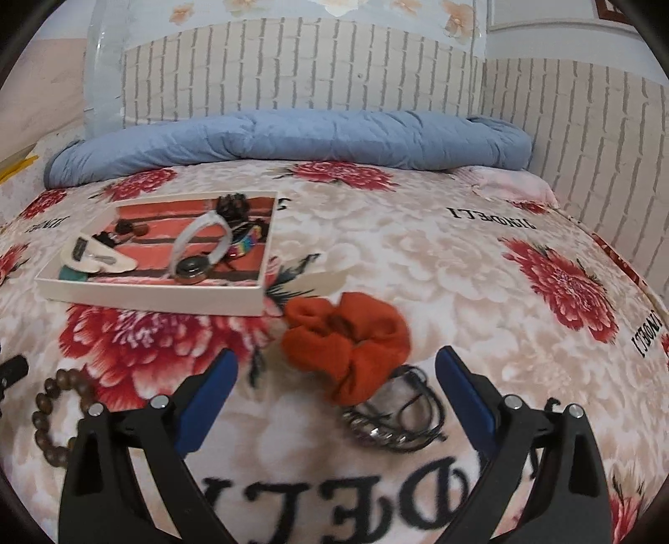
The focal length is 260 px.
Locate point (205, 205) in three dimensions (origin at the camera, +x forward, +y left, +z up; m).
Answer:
(0.376, 0.215, 0.113)

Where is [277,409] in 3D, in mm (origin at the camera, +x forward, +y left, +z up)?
(155, 39, -92)

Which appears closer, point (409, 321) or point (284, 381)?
point (284, 381)

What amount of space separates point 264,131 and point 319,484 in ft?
2.583

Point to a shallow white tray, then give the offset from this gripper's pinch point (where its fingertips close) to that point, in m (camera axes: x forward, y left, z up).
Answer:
(146, 299), offset (0.061, 0.174, 0.013)

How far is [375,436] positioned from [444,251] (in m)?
0.272

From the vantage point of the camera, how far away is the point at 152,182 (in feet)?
1.728

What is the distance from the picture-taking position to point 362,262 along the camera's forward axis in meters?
0.297

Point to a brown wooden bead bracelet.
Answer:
(46,414)

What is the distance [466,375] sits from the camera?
0.085m

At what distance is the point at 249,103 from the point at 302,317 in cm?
112.4

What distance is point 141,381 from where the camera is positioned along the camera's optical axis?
0.147m

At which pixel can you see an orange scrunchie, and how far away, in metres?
(347, 335), 0.163 metres

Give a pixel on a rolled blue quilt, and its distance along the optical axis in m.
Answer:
(293, 138), 0.660 m

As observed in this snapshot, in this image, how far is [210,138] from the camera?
623 mm

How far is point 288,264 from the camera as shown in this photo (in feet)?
0.956

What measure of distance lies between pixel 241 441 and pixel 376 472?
86 mm

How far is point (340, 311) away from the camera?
168mm

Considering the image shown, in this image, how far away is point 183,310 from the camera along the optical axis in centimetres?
20.4

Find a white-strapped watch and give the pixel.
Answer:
(197,251)

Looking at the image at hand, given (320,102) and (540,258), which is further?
(320,102)

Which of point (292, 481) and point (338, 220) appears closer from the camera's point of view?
point (292, 481)

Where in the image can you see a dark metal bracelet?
[393, 423]
